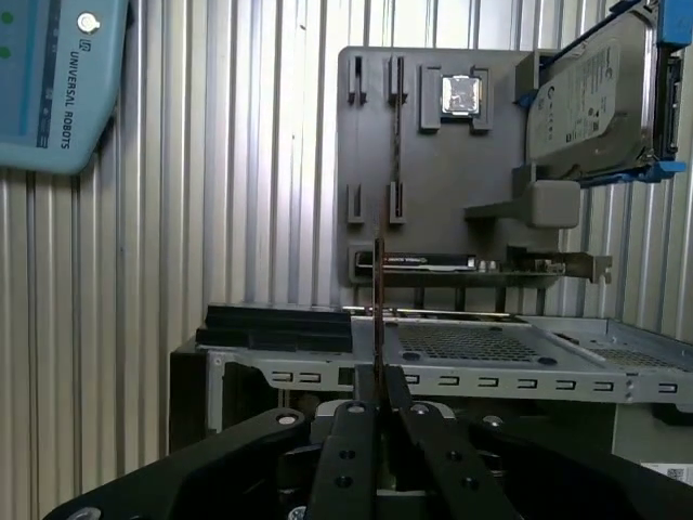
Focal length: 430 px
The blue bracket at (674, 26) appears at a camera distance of 9.1 in.
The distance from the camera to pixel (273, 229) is 15.5 in.
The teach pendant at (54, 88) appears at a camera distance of 13.7 in.
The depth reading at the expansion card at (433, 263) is 12.6 in.
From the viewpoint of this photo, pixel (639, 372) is 9.4 in away.
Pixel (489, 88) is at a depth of 14.6 in.
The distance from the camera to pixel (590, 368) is 9.5 in.
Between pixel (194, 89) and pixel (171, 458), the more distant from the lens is pixel (194, 89).
